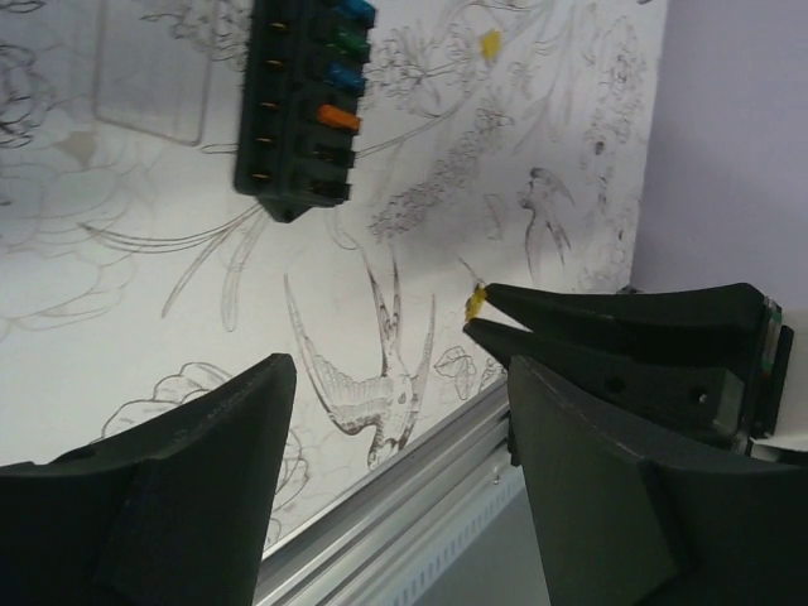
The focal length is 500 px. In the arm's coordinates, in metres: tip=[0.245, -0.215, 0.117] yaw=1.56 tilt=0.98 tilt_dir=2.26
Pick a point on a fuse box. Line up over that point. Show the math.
Fuse box: at (309, 47)
Spot straight below the gripper: (200, 295)
Offset right in the image ~ 0.046 m
Offset up in the image ~ 0.104 m
Image right, in the arm's axes = (cos(yaw), sin(yaw)) = (cos(1.56), sin(1.56)) = (0.011, 1.000)
Image up, in the arm's axes = (-sin(yaw), cos(yaw)) = (-1.000, 0.011)
Move = offset right * image right + offset up * image up = 0.046 * (0.011, 1.000) + 0.104 * (-1.000, 0.011) = (-0.103, 0.047) m
Goal = tip + move = (0.245, -0.215) + (-0.103, 0.047) = (0.142, -0.168) m
Distance to move = sqrt((-0.103)**2 + 0.047**2) = 0.113 m
Lined up already (within 0.02 m)? 0.113 >= 0.02, so no
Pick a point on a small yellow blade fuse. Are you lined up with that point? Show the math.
Small yellow blade fuse: at (475, 302)
Spot straight below the gripper: (200, 295)
Offset right in the image ~ 0.111 m
Offset up in the image ~ -0.015 m
Image right, in the arm's axes = (cos(yaw), sin(yaw)) = (cos(1.56), sin(1.56)) = (0.011, 1.000)
Image up, in the arm's axes = (-sin(yaw), cos(yaw)) = (-1.000, 0.011)
Move = offset right * image right + offset up * image up = 0.111 * (0.011, 1.000) + (-0.015) * (-1.000, 0.011) = (0.016, 0.111) m
Goal = tip + move = (0.245, -0.215) + (0.016, 0.111) = (0.261, -0.104) m
Distance to move = sqrt(0.016**2 + 0.111**2) = 0.112 m
Lined up (within 0.02 m)? 0.112 >= 0.02, so no
